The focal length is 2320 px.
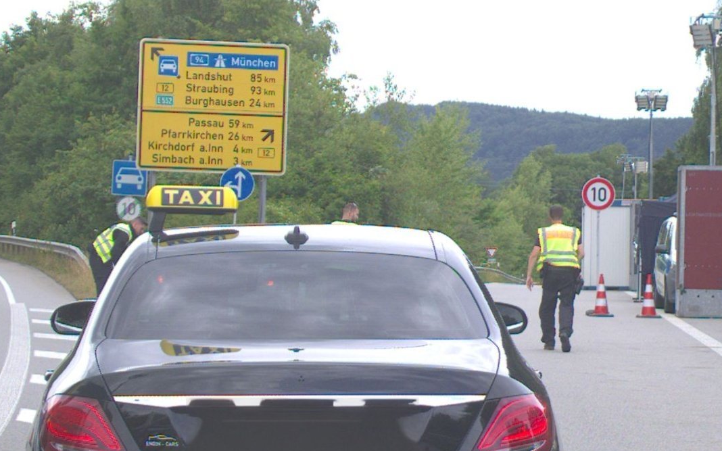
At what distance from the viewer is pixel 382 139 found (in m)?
63.8

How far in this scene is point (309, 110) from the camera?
61.9 meters

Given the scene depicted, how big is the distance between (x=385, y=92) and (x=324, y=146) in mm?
2318

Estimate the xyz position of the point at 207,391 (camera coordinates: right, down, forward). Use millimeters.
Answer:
(-464, 502, 7053)

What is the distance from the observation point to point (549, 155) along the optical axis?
41706mm

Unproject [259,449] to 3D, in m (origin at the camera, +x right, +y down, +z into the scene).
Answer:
(-0.31, 0.68, 7.10)

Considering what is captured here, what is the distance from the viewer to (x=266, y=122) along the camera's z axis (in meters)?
51.9

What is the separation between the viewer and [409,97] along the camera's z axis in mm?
71303

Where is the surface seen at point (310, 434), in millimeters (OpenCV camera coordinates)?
(-155, 643, 7181)

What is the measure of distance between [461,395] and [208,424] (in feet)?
2.55

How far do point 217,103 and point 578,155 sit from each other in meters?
12.5

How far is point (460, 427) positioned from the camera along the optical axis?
278 inches

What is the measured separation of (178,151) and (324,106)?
1049cm

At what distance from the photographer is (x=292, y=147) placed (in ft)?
171

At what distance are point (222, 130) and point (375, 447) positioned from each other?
44.9 metres

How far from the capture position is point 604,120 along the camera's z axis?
41.6 m

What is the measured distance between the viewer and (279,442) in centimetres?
720
